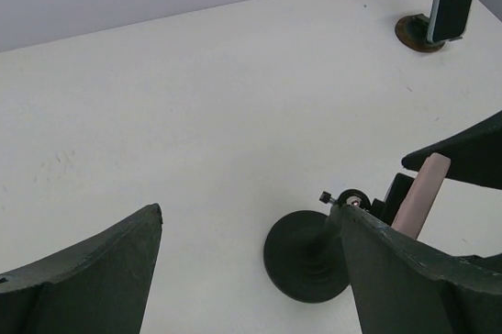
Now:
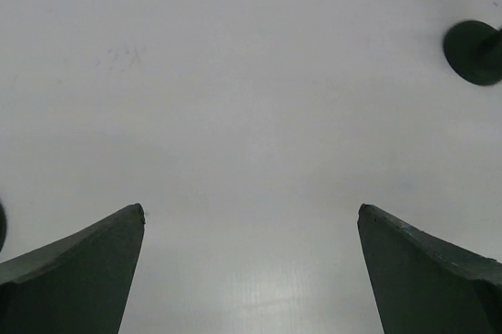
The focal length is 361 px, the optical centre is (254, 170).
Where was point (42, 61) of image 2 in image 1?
out of view
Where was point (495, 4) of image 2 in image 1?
[364, 6]
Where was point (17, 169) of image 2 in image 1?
out of view
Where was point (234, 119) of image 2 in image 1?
[171, 184]
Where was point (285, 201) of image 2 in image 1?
[239, 238]
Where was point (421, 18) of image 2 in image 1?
[307, 40]
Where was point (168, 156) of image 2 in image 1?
hidden
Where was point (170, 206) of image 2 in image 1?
hidden
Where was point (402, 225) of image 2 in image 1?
on the gripper
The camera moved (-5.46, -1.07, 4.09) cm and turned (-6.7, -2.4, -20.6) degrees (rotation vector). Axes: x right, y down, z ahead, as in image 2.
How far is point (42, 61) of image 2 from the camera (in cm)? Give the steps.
In image 1: out of view, so can't triangulate
Estimated depth ≈ 40.8 cm
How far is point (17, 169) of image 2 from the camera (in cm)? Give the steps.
In image 1: out of view, so can't triangulate
Estimated depth ≈ 36.6 cm
